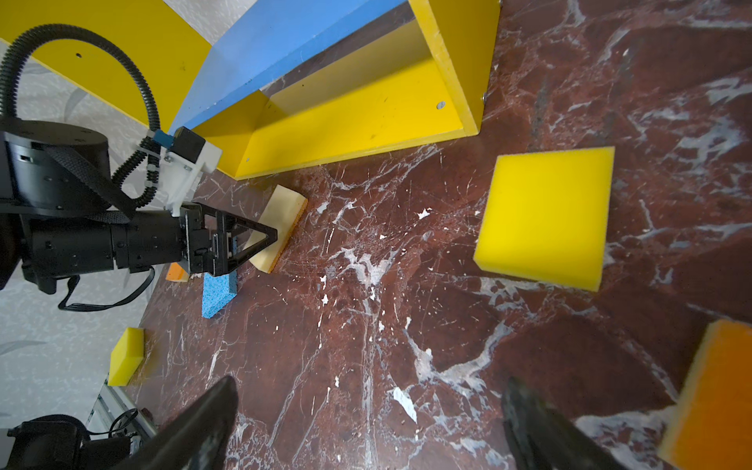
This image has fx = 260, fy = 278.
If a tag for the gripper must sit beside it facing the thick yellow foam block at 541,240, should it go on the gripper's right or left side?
right
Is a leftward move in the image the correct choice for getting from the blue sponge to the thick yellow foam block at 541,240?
no
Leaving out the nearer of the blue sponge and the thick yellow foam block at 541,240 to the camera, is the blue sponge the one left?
yes
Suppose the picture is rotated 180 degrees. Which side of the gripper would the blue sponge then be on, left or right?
right
